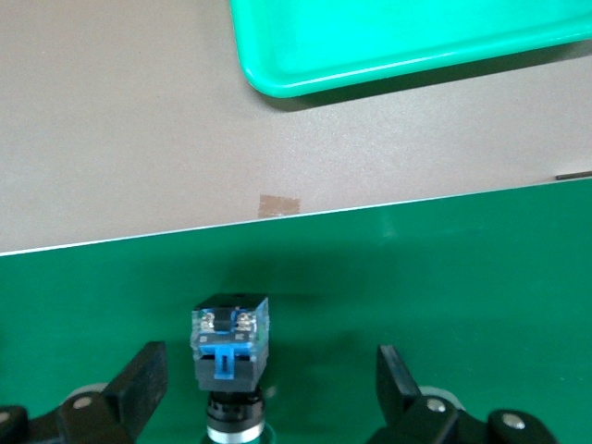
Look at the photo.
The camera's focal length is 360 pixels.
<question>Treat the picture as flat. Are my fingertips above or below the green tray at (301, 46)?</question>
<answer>below</answer>
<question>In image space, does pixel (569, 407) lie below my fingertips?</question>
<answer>yes</answer>
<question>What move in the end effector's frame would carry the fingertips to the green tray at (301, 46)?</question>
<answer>right: 0.014 m, then up: 0.172 m, then forward: 0.104 m</answer>
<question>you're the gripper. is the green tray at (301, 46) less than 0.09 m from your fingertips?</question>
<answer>no</answer>
